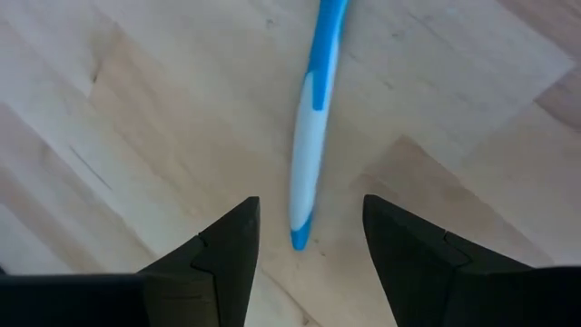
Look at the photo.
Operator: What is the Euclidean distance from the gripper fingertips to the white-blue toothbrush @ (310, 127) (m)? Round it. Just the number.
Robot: 0.03
